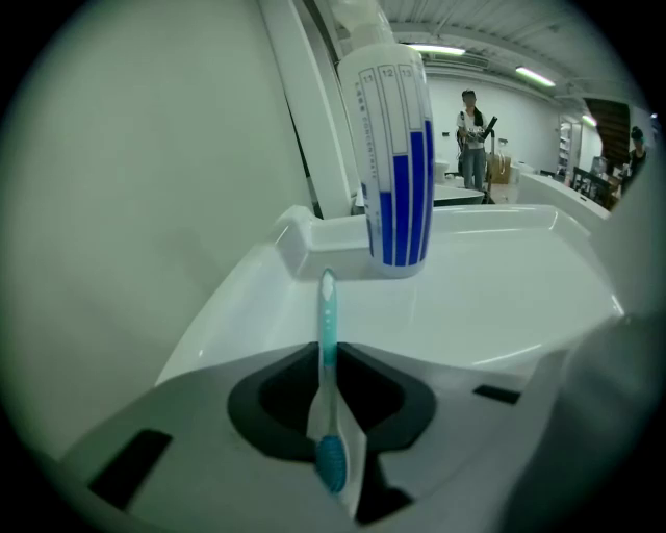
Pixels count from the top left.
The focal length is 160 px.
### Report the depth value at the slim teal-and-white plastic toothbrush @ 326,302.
Around 14.4 centimeters.

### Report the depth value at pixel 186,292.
Around 24.3 centimeters.

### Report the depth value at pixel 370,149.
Around 9.0 centimeters.

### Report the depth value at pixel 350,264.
Around 17.7 centimeters.

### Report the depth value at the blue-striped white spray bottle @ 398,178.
Around 9.5 centimeters.

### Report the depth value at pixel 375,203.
Around 11.6 centimeters.

